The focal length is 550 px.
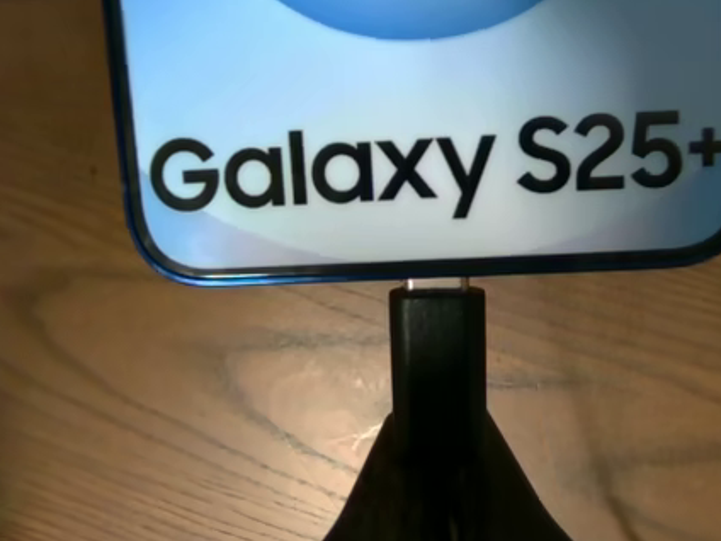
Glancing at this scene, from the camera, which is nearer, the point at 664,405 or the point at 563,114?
the point at 563,114

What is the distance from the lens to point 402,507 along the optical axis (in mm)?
67

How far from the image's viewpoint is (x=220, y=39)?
0.062 meters

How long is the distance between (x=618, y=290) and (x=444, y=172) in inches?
8.22

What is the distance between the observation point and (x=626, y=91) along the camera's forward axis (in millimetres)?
57

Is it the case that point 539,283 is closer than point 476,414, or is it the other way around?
point 476,414

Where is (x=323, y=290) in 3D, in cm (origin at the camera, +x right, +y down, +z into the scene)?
(-1.7, 0.9, 27.4)

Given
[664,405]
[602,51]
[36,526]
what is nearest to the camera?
[602,51]

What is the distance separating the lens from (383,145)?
61mm

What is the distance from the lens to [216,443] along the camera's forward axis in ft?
0.967

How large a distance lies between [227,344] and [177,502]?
90mm

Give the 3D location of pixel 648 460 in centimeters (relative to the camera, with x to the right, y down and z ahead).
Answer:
(13.2, 8.7, 24.1)

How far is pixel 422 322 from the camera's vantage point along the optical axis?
2.73 inches

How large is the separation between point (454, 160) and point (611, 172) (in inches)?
0.70

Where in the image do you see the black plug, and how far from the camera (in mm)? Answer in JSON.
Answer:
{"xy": [439, 339], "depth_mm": 70}

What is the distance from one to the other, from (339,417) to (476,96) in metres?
0.237

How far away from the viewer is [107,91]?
29.6cm

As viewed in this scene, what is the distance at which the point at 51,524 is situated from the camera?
12.73 inches
